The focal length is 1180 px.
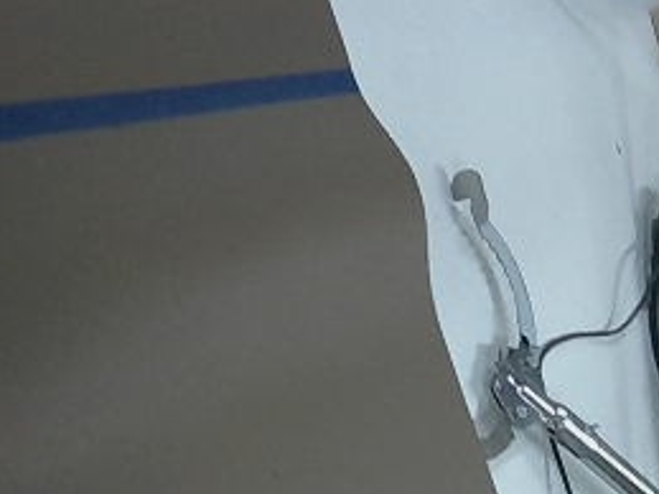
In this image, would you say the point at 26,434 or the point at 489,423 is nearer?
the point at 26,434

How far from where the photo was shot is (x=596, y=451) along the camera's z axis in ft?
2.29

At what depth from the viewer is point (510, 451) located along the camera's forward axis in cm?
67.1

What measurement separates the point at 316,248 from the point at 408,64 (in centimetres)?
30.3

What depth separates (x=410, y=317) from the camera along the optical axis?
0.45 meters

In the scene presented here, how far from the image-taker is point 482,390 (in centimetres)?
67.0

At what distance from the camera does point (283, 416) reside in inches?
15.13

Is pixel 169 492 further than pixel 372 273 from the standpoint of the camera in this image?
No

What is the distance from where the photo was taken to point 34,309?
1.062 feet

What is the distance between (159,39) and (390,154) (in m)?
0.11

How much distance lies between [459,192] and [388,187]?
9.52 inches

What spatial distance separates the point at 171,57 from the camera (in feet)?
1.29

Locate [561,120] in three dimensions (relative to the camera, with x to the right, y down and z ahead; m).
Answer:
(0.162, -0.088, 0.835)

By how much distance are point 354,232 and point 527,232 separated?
338 millimetres

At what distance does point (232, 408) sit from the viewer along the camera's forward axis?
1.206ft

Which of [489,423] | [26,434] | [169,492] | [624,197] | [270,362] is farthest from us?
[624,197]

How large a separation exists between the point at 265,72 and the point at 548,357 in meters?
0.37

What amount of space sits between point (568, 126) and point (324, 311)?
1.547 feet

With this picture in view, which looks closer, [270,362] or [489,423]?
[270,362]

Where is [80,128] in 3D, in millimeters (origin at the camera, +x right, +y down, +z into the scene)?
(-71, -33, 355)

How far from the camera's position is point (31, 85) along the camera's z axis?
0.35m

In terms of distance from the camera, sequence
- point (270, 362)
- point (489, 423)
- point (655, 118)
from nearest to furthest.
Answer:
point (270, 362), point (489, 423), point (655, 118)

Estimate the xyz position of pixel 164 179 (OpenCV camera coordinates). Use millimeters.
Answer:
(-50, -20, 375)
